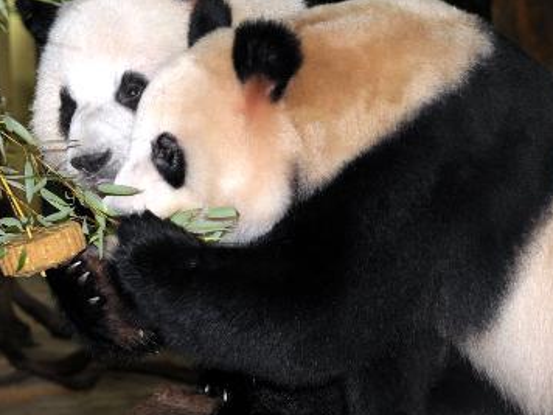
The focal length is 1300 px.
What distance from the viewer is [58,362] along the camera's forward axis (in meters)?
7.61

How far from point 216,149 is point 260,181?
95 mm

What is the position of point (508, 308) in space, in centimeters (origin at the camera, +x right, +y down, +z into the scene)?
(43, 19, 243)

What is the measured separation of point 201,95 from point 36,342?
6671 mm

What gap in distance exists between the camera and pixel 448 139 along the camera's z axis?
2251 millimetres

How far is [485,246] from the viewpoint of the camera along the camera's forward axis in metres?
2.35

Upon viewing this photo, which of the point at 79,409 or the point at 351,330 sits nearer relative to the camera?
the point at 351,330

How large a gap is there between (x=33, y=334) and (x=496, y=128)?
727 centimetres

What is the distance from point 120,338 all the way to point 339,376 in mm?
540

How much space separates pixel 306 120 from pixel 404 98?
0.57 feet

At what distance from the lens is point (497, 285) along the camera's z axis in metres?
2.39

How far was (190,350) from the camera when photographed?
2342 millimetres

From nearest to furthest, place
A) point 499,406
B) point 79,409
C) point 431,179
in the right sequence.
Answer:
point 431,179
point 499,406
point 79,409

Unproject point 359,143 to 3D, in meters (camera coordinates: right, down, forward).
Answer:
(0.14, -0.11, 2.22)

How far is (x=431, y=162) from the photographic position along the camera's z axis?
224cm

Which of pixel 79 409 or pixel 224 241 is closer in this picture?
pixel 224 241

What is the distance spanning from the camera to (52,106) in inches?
114

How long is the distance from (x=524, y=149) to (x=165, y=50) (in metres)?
0.87

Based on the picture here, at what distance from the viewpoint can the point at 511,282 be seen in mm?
2408

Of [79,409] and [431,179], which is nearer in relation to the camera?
[431,179]

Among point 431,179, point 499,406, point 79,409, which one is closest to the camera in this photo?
point 431,179

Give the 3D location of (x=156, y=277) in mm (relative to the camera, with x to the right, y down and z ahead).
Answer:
(-216, 125, 2322)

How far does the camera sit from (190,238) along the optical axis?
2314 mm
